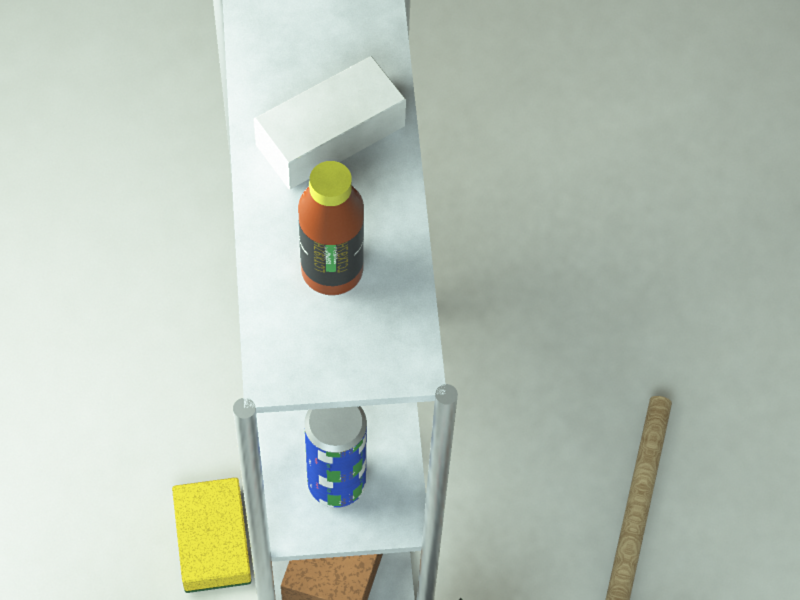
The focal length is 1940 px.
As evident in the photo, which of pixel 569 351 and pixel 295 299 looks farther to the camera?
pixel 569 351

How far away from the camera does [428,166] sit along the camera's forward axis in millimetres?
2304

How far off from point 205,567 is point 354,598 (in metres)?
0.165

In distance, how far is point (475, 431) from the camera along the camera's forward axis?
2.145m

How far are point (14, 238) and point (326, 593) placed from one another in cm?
58.6

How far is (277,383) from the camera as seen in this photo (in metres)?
1.450

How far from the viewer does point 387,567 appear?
81.03 inches

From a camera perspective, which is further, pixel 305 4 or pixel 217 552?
pixel 217 552

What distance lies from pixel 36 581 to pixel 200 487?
19.8cm

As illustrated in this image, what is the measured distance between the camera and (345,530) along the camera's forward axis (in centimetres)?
173.6

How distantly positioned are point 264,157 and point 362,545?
38.9cm

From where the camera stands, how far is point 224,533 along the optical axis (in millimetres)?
2045

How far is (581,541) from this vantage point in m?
2.088

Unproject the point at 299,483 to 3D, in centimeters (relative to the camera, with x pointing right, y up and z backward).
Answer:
(-9.1, -16.6, -175.6)

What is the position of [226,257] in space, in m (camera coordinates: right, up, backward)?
(-0.200, 0.049, -2.241)

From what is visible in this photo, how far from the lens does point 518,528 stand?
2093mm

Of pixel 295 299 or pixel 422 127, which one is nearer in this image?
pixel 295 299

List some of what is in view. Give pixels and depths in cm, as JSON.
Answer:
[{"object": "bottle", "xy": [331, 230], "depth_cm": 140.1}, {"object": "can", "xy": [336, 454], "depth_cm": 163.5}]
